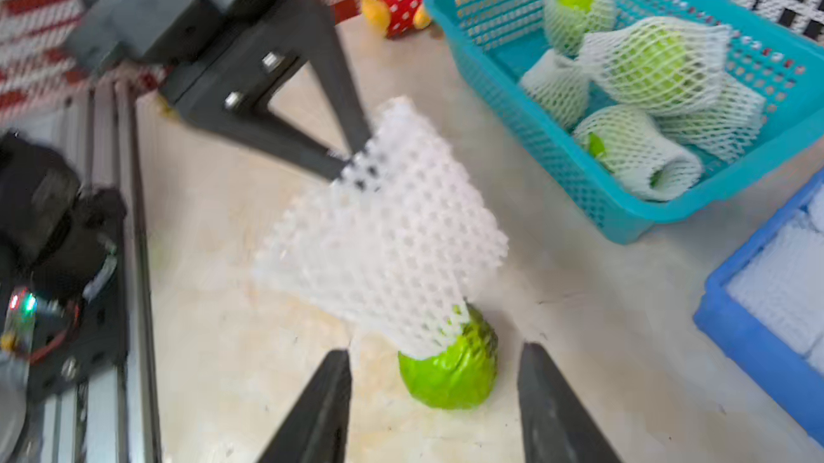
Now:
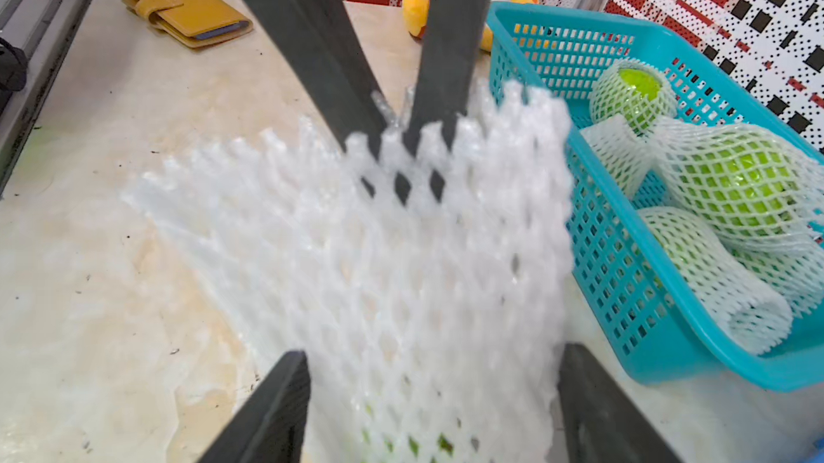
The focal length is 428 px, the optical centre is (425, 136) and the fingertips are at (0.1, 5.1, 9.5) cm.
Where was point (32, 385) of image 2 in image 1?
[221, 387]
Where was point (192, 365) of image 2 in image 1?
[308, 342]
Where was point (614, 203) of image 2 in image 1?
[548, 132]
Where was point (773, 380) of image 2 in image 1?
[671, 216]
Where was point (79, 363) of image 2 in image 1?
[242, 366]
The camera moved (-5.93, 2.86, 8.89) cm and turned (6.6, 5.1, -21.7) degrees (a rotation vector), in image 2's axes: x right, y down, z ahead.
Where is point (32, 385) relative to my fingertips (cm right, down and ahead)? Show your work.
In image 1: (221, 387)
Lens distortion: small, but non-square pixels can throw off triangulation
Estimated depth ≈ 21.1 cm
Right of the camera ≈ -19.5 cm
Down from the camera ≈ 11.5 cm
Offset = (right, down, depth) − fingertips = (-19.5, 11.5, 21.1) − (0.1, 5.1, 9.5) = (-19.6, 6.4, 11.6) cm
Is that point where the fingertips would close? no
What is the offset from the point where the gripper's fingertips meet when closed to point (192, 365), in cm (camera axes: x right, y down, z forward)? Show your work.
In image 1: (308, 342)
Lens distortion: small, but non-square pixels can throw off triangulation
Estimated depth ≈ 23.5 cm
Right of the camera ≈ -12.9 cm
Down from the camera ≈ 11.8 cm
Offset = (right, down, depth) − fingertips = (-12.9, 11.8, 23.5) − (0.1, 5.1, 9.5) = (-13.0, 6.7, 14.0) cm
Is that point where the fingertips would close? no
